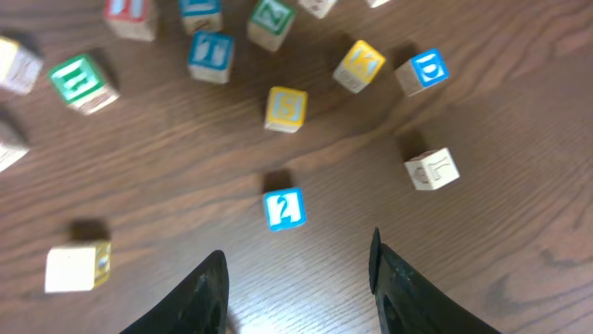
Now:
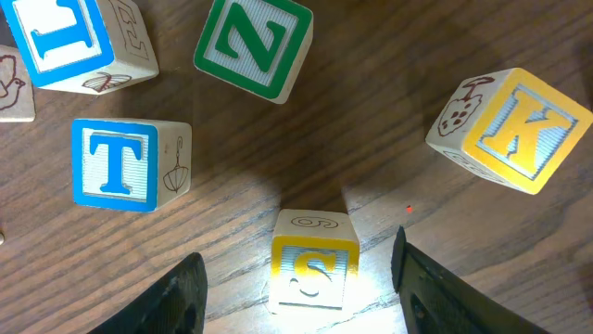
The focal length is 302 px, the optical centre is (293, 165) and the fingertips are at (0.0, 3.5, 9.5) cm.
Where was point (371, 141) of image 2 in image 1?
[310, 73]
